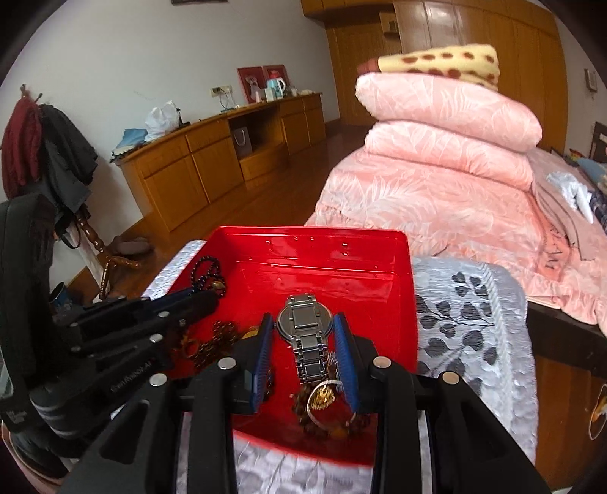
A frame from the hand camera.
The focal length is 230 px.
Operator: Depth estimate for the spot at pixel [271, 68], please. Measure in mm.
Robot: About 2074 mm.
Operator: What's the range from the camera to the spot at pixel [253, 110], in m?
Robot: About 1.612 m.
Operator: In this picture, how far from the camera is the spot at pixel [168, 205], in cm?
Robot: About 133.7 cm.
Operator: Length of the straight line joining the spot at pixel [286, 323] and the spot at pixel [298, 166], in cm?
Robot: About 209.2 cm.
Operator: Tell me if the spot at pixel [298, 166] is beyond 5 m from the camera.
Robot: No.
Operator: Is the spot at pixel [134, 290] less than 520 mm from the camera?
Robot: No.
